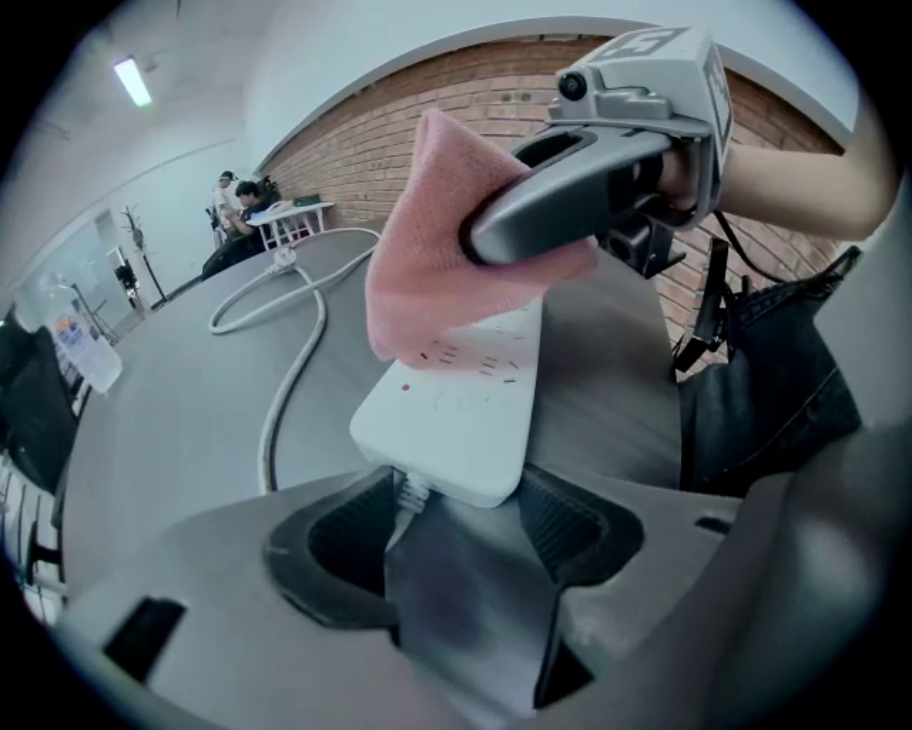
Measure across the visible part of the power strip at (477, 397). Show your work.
True size: about 8.5 cm
Edge pixels: (377, 382), (532, 406)
Size in pixels = sqrt((532 - 377)^2 + (406 - 382)^2) = 157 px
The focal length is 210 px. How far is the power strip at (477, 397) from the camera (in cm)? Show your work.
Depth = focal length * true size / size in pixels = 210 * 8.5 / 157 = 11.4 cm
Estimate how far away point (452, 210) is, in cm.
8.6
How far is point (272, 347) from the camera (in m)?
0.17
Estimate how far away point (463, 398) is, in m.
0.11
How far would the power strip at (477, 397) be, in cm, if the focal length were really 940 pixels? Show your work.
Depth = focal length * true size / size in pixels = 940 * 8.5 / 157 = 50.9 cm
